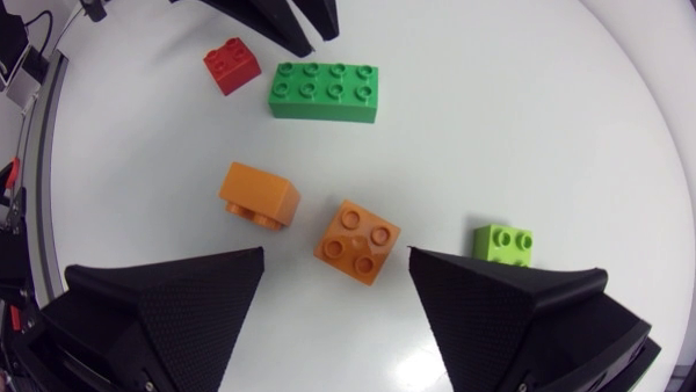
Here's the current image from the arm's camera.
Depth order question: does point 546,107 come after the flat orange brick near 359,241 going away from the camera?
yes
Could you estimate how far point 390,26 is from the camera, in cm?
18.2
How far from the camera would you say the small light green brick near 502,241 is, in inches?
4.9
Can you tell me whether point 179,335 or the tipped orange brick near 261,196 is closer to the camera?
point 179,335
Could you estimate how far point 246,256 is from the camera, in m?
0.098
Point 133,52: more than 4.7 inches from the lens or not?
yes
